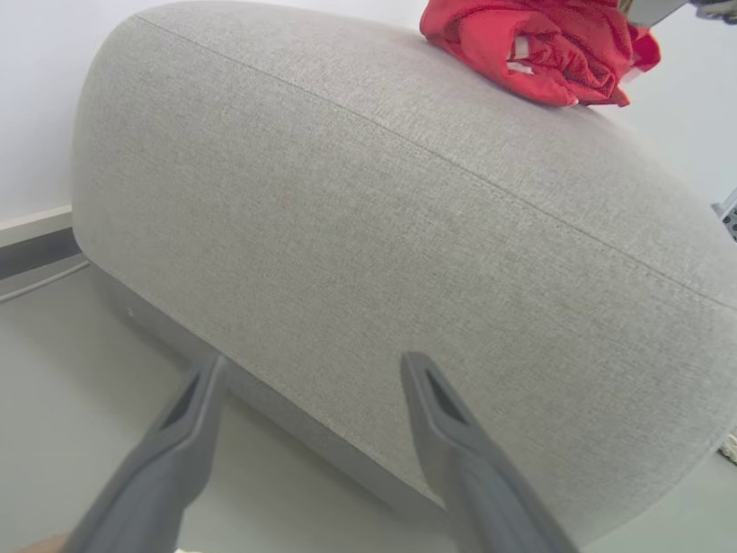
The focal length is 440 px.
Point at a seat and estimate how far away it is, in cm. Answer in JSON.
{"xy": [375, 217], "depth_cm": 28.0}
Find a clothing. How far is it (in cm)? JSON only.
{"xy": [535, 36], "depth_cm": 34.4}
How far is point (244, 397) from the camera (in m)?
0.423
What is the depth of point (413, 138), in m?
0.277
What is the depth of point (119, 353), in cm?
51.0
